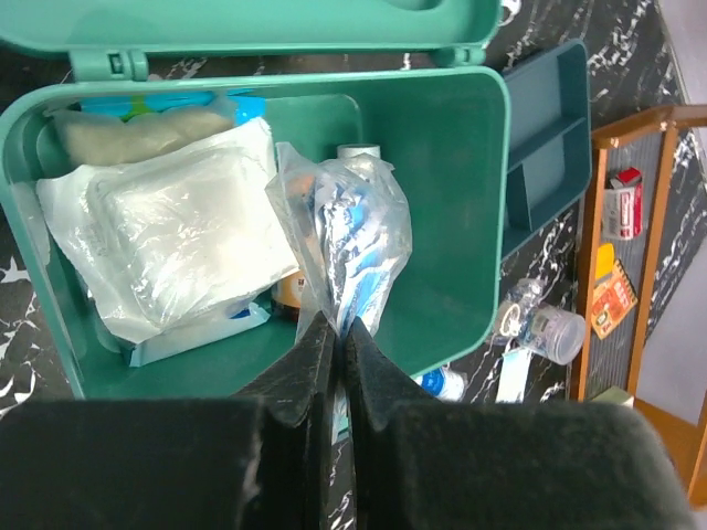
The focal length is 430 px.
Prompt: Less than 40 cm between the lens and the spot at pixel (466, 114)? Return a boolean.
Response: true

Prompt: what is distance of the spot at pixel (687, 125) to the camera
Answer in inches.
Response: ~19 in

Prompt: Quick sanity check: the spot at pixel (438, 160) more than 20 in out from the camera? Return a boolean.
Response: false

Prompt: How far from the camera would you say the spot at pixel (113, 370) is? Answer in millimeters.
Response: ~245 mm

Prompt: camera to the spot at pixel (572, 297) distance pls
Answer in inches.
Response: ~22 in

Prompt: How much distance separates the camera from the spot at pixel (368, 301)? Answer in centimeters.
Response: ~14 cm

